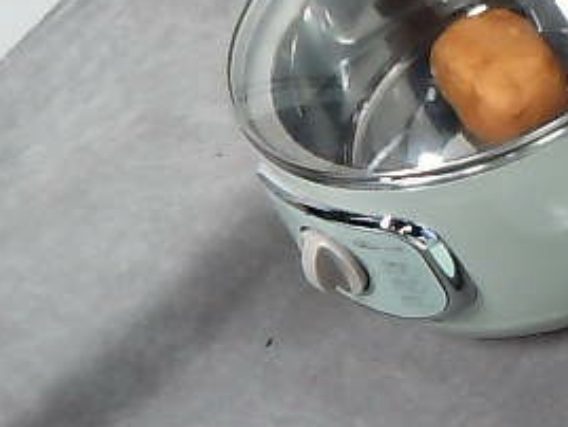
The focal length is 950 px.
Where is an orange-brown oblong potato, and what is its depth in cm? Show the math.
Pixel: (497, 72)
Edge pixels: (451, 105), (546, 42)
Apparent size = sqrt((546 - 451)^2 + (105 - 42)^2) = 114 px
True size: about 5.6 cm
Depth = focal length * true size / apparent size = 950 * 5.6 / 114 = 46.7 cm
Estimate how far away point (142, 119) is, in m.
0.72
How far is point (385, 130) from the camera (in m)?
0.53
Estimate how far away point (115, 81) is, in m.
0.77
